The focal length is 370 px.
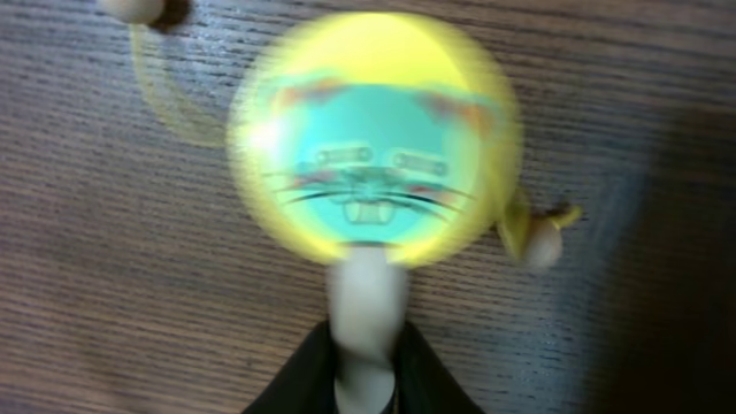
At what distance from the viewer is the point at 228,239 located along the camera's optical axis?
0.302 feet

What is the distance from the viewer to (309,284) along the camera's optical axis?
9.5cm

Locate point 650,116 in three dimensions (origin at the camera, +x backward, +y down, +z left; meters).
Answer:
(-0.079, -0.020, -0.060)

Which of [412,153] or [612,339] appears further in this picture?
[612,339]

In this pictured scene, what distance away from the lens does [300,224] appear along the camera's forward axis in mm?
82

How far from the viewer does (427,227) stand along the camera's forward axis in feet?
0.26

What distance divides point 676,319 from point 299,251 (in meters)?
0.10

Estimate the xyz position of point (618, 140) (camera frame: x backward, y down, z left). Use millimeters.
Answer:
(-81, -15, -55)

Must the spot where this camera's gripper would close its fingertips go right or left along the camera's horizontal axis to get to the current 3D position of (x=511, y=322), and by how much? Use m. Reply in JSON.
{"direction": "right", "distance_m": 0.038}

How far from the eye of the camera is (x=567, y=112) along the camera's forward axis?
8.0 centimetres

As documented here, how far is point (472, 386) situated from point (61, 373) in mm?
117

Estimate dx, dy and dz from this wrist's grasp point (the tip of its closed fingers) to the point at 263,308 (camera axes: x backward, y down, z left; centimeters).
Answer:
(-0.2, -0.7, 2.6)

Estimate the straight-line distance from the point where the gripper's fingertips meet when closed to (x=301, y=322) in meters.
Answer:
0.02

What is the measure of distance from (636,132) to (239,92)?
0.285ft

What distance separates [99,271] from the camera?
0.10 m

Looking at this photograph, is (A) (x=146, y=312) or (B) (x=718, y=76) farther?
(A) (x=146, y=312)

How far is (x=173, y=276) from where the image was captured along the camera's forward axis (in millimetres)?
96

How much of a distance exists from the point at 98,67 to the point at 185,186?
0.03 m

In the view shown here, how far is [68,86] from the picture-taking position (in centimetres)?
8.2

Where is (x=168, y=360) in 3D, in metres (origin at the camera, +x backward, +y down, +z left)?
(-0.104, 0.043, 0.056)

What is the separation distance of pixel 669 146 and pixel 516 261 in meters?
0.04

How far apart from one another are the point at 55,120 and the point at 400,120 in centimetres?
7.9

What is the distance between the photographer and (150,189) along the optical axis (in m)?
0.09

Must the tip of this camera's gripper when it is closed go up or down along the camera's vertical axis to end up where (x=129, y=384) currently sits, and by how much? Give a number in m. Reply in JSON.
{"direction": "down", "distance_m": 0.017}
